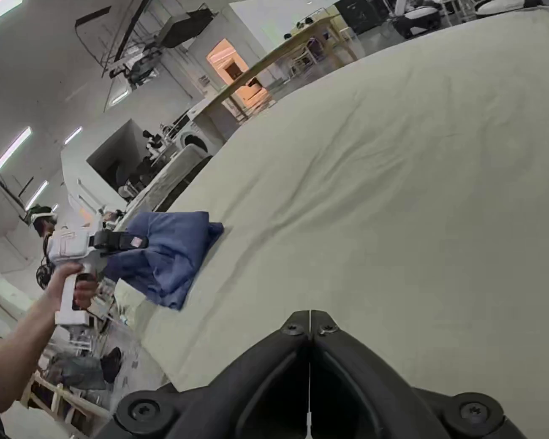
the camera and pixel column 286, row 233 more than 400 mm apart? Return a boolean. False
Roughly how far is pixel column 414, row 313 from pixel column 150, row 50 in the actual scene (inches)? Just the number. 331.6
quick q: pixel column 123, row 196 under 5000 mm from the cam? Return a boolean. False
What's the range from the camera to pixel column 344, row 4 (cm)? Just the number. 493.1
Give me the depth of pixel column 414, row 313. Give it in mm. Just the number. 133
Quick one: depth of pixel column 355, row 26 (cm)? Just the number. 536.1
